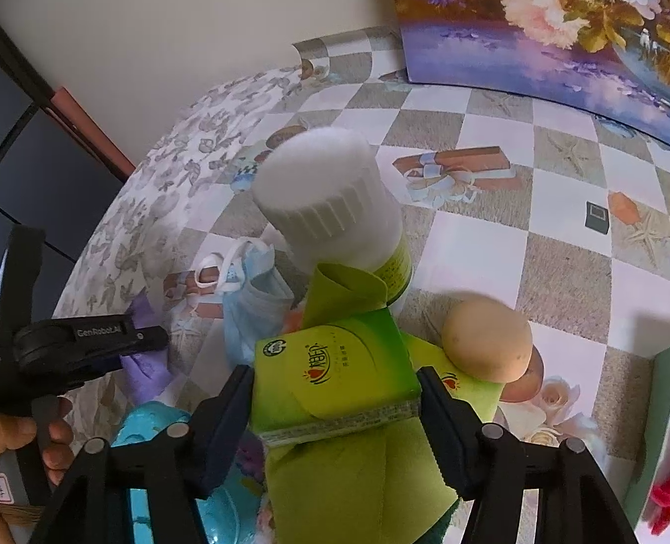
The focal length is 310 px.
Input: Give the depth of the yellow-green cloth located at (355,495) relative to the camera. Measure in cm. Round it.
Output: 9
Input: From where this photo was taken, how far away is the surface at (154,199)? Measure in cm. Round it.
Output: 37
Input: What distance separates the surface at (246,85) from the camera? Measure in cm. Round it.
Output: 46
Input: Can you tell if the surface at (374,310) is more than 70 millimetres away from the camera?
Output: Yes
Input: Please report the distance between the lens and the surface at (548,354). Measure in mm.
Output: 134
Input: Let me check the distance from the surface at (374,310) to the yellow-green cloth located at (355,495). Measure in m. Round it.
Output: 0.08
